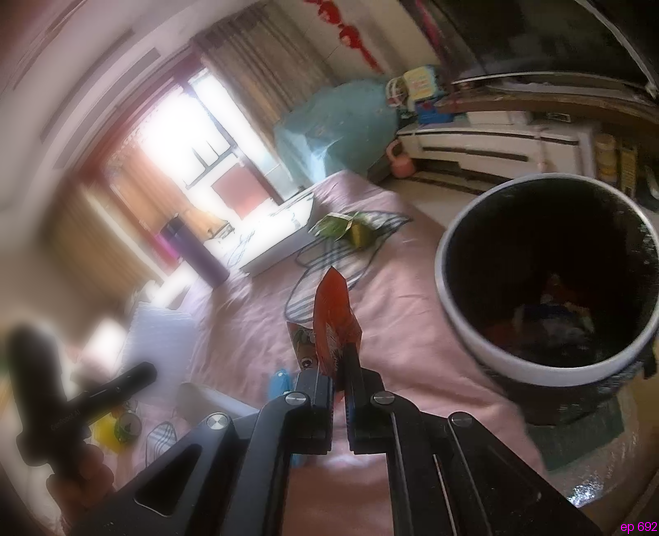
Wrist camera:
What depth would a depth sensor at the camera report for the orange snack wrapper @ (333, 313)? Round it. 5 inches.
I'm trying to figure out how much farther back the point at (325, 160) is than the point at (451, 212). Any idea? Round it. 15 inches.
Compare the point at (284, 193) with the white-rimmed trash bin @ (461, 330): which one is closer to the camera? The white-rimmed trash bin @ (461, 330).
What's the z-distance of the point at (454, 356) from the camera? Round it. 6 inches.
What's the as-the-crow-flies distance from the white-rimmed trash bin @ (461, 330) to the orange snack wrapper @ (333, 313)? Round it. 3 inches.
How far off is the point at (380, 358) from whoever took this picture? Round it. 8 inches.
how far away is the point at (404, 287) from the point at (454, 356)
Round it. 3 inches.
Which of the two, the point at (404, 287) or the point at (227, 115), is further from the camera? The point at (227, 115).
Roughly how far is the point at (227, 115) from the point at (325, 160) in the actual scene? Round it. 57 inches.
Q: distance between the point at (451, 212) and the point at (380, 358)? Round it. 44 inches.
